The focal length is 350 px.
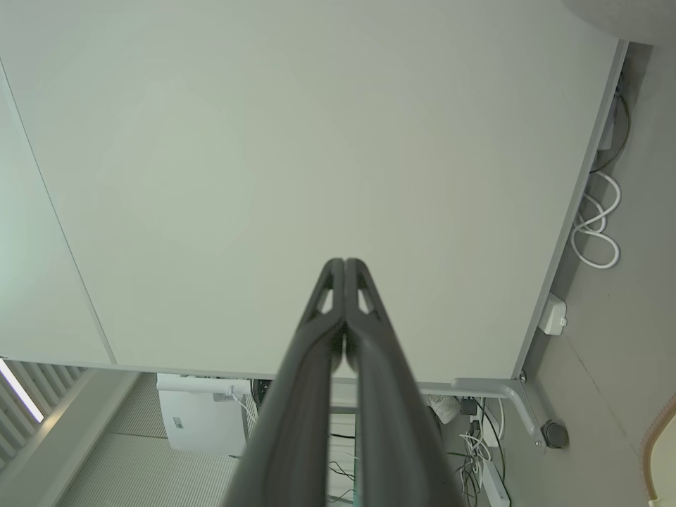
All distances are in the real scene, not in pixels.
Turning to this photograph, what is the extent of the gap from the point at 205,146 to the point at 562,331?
37.06 inches

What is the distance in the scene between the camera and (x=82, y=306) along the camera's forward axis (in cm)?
91.0

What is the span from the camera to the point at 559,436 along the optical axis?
0.805m

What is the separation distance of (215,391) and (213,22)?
99.5 centimetres

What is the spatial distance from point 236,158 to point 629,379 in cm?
87.7

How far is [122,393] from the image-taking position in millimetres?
2607

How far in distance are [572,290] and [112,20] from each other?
1105 millimetres

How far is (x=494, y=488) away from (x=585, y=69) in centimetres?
127.5

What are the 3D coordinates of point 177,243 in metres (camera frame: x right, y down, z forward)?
(-0.373, -0.024, 0.805)

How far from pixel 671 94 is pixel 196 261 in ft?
3.252

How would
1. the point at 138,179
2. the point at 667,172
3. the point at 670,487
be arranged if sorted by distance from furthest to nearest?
the point at 138,179, the point at 667,172, the point at 670,487

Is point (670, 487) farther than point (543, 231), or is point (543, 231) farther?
point (543, 231)

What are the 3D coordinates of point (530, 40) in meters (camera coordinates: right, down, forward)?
(0.331, -0.367, 0.564)

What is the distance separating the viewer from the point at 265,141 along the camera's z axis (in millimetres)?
682

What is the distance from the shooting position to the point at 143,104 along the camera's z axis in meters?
0.654

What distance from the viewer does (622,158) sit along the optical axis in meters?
0.649

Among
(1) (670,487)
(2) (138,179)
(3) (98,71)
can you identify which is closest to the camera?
(1) (670,487)

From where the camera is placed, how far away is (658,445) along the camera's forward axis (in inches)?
15.20

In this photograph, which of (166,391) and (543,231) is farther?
(166,391)

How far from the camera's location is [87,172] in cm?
72.5

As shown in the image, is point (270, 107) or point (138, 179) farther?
point (138, 179)

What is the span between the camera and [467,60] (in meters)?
0.588

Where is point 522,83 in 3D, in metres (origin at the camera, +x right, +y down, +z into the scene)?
(0.332, -0.307, 0.598)
